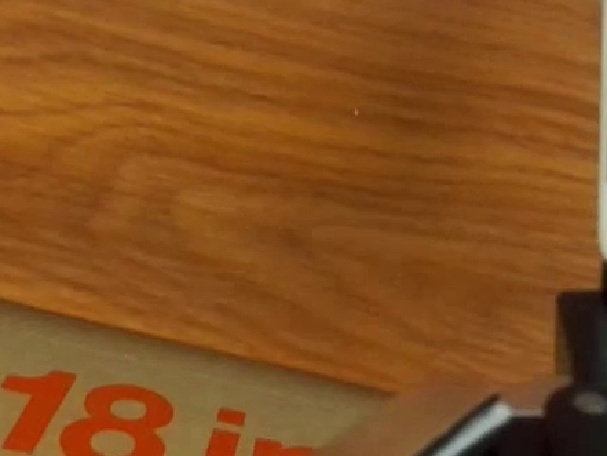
(1) Distance of the point at [414, 177] from the lens?
Solution: Around 0.247 m.
(2) camera to the point at [558, 62] distance pls
Solution: Around 0.229 m.
(3) How far away does the point at [35, 210] sit from the point where this was shot?
Solution: Around 0.265 m.
(4) how far between the point at [242, 239] and the point at [558, 62]
Solution: Around 0.090 m.
(5) How far does the point at [128, 62] lie from the point of view of this shot?
Solution: Around 0.245 m.
(6) From the camera, how far is the point at [189, 86]?
Solution: Around 0.245 m.
(7) From where this photo was taken, how far away is the point at [242, 239]?
Solution: Around 0.261 m.
